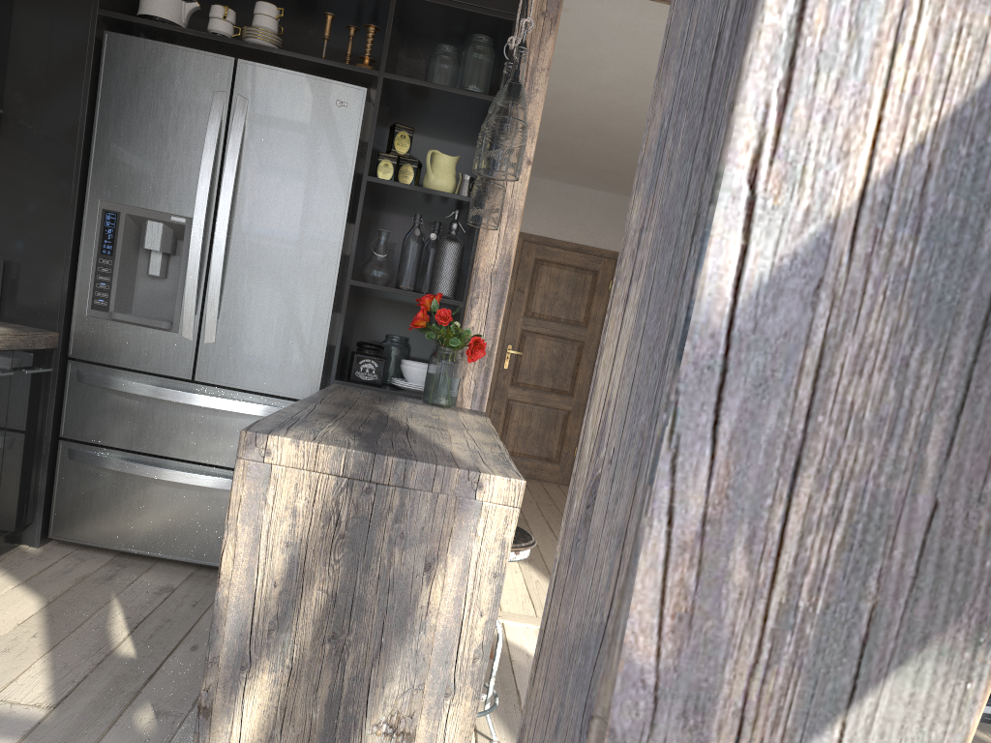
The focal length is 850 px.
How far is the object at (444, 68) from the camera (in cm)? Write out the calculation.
Opposite edges: (447, 44), (441, 84)
Physical size: about 15.9 cm
Size in pixels = sqrt((447 - 441)^2 + (84 - 44)^2) = 40 px
Depth = focal length * physical size / size in pixels = 850 * 15.9 / 40 = 337.9 cm
